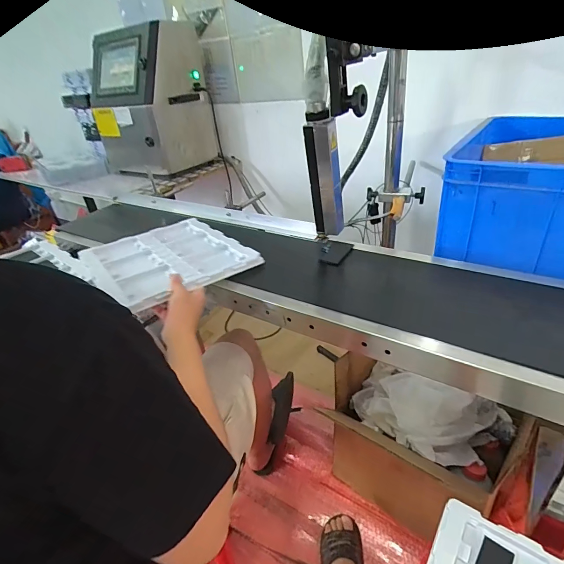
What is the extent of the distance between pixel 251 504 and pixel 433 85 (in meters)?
1.316

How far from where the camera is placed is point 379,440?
82.7 cm

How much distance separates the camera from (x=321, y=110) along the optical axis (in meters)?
0.585

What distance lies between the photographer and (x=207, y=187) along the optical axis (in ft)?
4.558

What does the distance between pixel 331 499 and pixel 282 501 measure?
0.144 meters

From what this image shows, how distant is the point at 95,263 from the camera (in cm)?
70.9

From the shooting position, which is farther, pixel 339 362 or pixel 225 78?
pixel 225 78

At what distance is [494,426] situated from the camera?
0.884 m

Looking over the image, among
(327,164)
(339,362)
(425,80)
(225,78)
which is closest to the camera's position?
(327,164)

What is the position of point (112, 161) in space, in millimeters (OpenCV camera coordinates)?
(-672, -476, 1418)

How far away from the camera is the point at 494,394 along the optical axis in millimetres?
701

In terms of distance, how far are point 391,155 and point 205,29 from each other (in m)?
0.904

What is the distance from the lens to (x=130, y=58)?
1174 millimetres

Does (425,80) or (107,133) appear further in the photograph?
(107,133)

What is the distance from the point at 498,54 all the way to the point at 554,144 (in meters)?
0.282

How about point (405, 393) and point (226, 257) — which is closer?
point (226, 257)

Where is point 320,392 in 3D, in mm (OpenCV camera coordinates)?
(149, 430, 1389)

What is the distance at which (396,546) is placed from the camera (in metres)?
0.909

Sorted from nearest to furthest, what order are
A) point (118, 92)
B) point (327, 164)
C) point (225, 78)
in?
point (327, 164)
point (118, 92)
point (225, 78)

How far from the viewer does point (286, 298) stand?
0.773 meters

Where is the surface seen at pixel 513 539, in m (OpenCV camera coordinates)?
(0.320, 0.355, 0.495)

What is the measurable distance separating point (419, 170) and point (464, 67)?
288 mm

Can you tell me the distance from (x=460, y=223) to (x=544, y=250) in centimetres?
15.4
